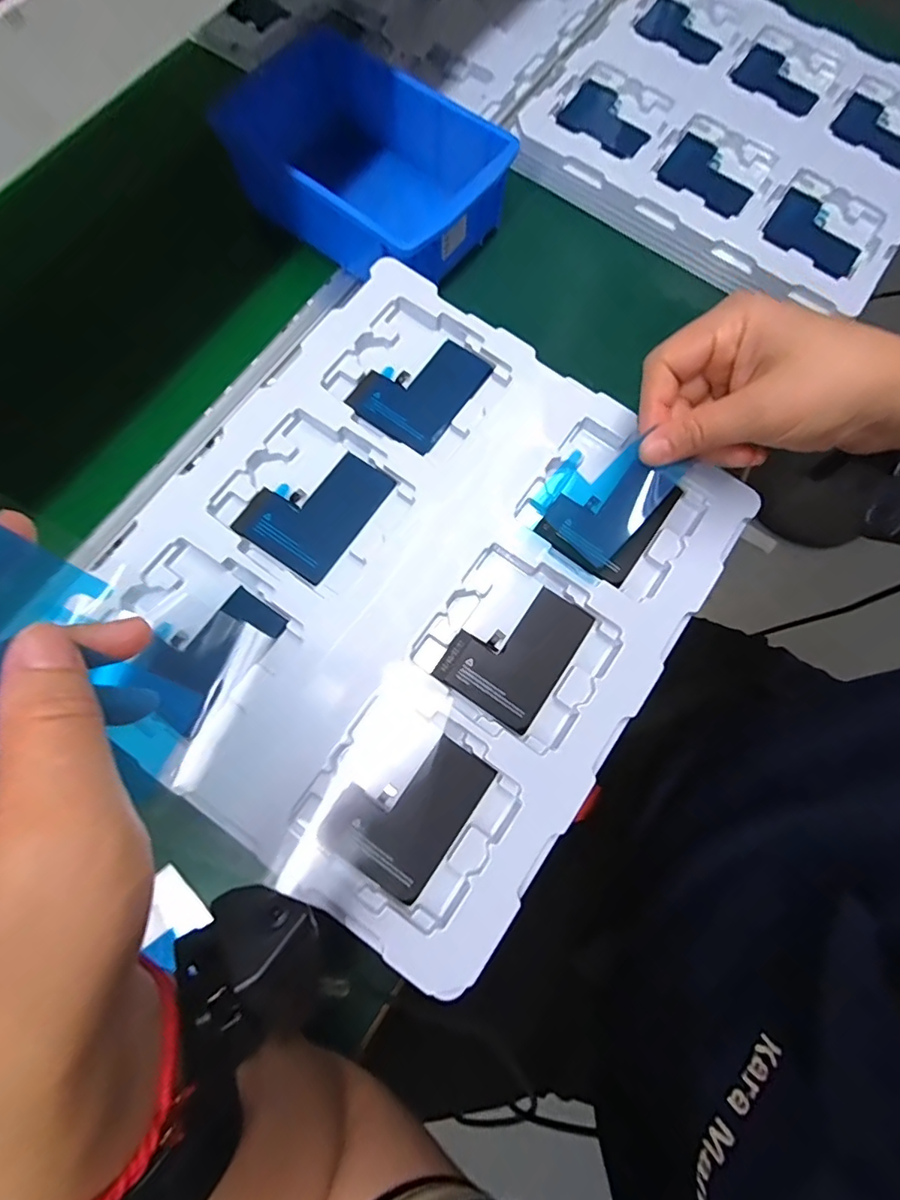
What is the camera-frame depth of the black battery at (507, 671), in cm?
28.3
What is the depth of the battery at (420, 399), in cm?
31.6
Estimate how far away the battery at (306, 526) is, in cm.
29.7
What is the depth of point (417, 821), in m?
0.258
